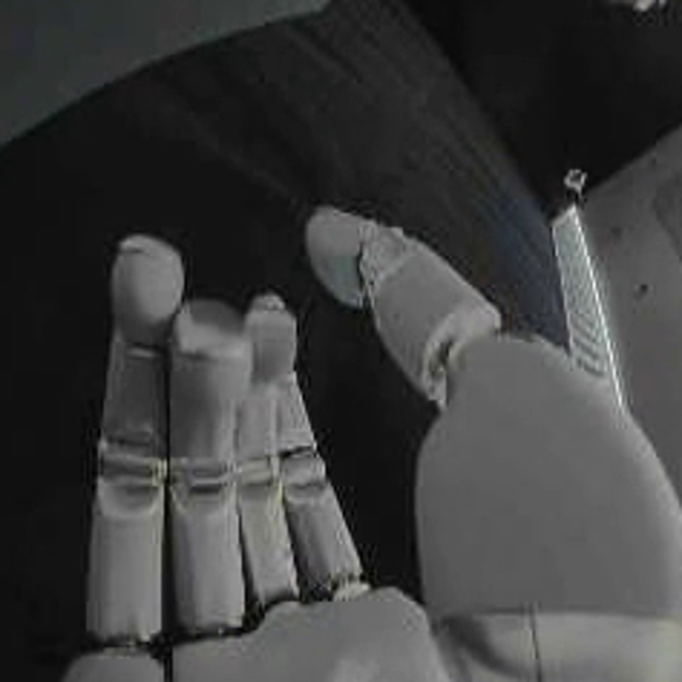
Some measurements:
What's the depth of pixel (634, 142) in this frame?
around 2.44 metres
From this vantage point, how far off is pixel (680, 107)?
around 2.13 metres
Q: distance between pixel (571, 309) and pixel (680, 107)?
around 1.69 metres
